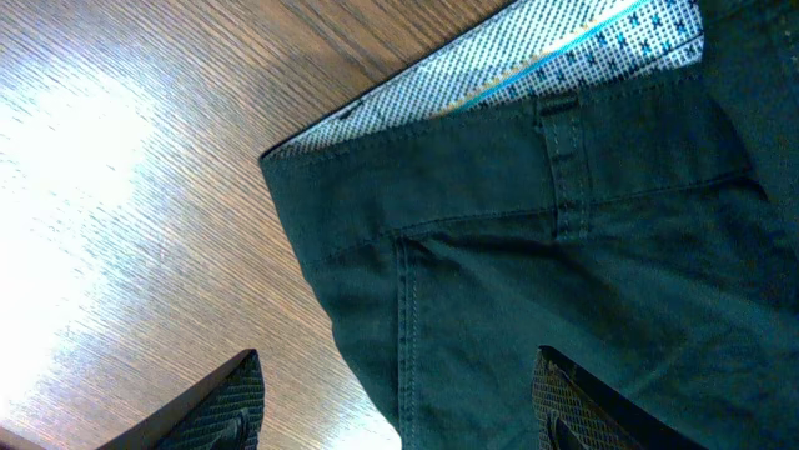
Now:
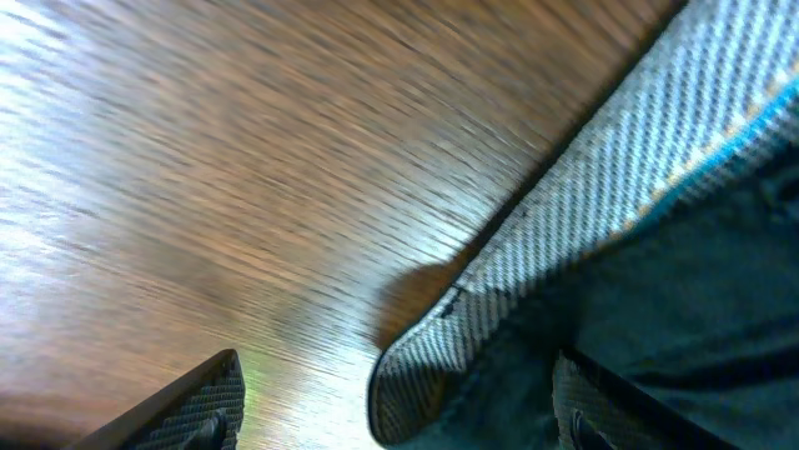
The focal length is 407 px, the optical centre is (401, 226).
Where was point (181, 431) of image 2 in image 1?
on the gripper
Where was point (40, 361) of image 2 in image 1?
out of view
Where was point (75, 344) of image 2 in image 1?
out of view
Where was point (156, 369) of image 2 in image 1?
out of view
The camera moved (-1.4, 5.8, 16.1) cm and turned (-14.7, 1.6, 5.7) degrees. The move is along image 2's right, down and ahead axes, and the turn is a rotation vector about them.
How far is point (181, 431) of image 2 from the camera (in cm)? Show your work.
Match in image 1: it moves with the camera, so can't triangulate
Estimated depth ≈ 6.9 cm
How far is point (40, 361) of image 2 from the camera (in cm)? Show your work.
Match in image 1: out of view, so can't triangulate
Estimated depth ≈ 11.3 cm
